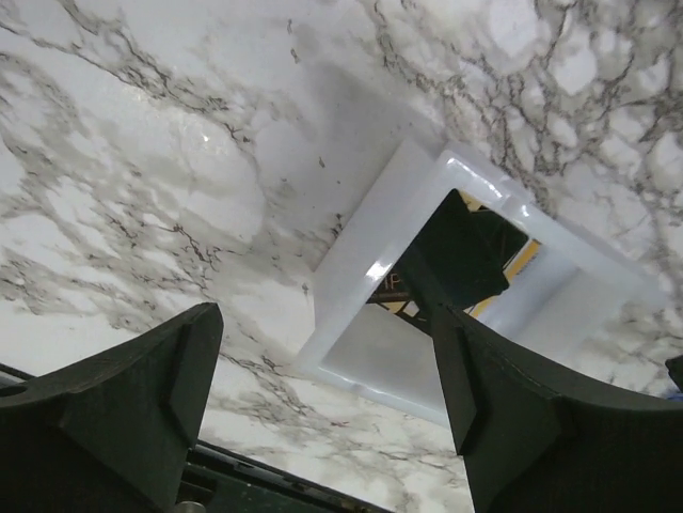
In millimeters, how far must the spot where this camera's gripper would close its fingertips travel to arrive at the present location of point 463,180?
71

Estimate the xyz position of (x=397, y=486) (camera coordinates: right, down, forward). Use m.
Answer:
(0.050, 0.215, 0.398)

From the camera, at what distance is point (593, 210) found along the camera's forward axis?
0.26 metres

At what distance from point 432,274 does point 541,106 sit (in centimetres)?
10.8

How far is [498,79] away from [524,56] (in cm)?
1.6

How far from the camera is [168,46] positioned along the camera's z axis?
19.2 cm

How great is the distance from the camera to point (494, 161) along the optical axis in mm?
237

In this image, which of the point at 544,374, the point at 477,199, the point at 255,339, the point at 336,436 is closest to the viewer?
the point at 544,374

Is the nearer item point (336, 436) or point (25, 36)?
point (25, 36)

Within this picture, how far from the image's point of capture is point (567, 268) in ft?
0.92

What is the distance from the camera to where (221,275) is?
0.26 m

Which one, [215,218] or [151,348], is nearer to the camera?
[151,348]

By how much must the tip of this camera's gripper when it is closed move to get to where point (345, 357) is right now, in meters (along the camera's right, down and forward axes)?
(0.007, 0.029, 0.061)

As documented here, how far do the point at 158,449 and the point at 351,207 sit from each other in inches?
6.61

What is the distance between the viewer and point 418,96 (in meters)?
0.21

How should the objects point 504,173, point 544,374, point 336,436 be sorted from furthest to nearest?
1. point 336,436
2. point 504,173
3. point 544,374

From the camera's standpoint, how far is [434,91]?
21.3 centimetres

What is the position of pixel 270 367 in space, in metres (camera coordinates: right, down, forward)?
(-0.054, 0.076, 0.302)

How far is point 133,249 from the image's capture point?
0.24 meters

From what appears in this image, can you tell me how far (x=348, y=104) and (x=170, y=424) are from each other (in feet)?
0.55

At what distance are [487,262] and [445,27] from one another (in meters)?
0.12

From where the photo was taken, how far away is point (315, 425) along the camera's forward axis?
0.34m

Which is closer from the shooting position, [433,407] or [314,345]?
[314,345]

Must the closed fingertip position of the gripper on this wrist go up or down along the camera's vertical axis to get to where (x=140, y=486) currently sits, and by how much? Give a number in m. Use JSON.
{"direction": "down", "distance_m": 0.032}

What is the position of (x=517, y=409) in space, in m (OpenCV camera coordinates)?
(0.035, 0.030, 0.084)

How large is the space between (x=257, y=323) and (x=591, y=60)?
24.5 centimetres

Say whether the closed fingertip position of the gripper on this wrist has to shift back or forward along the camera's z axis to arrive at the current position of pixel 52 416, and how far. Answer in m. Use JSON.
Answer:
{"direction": "back", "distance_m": 0.083}
